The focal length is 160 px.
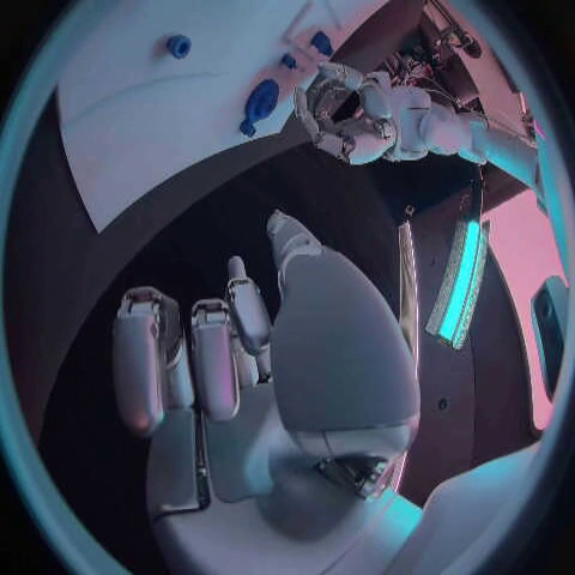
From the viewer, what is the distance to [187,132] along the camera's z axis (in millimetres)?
133

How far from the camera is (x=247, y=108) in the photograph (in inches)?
6.82

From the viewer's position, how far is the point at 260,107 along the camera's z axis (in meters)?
0.177
